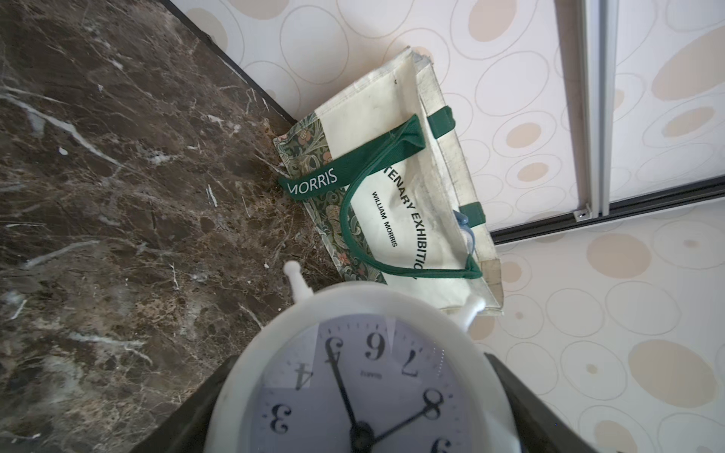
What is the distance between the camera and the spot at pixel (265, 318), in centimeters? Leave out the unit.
31.9
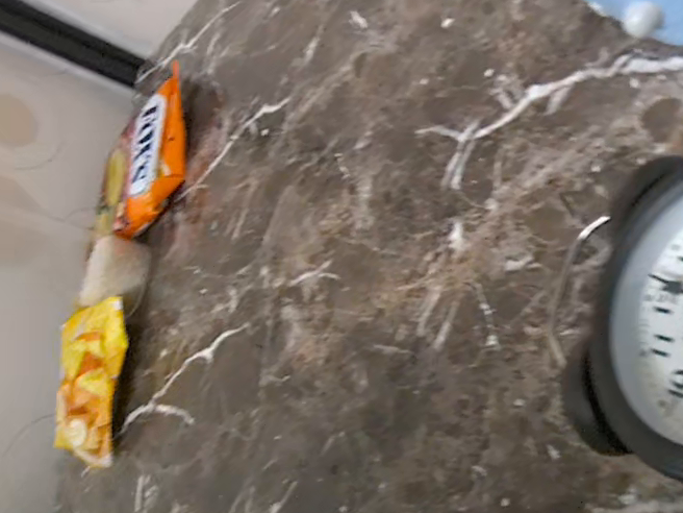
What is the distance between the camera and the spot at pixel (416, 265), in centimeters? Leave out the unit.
35.1
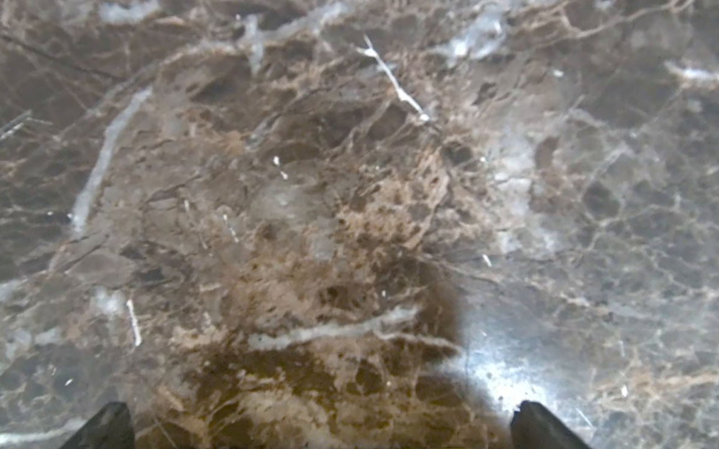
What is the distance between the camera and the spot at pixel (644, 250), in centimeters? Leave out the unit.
12.0
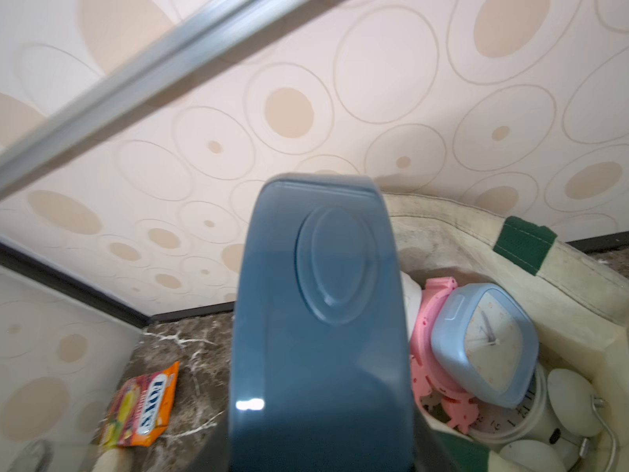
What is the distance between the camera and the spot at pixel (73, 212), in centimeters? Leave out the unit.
46.4
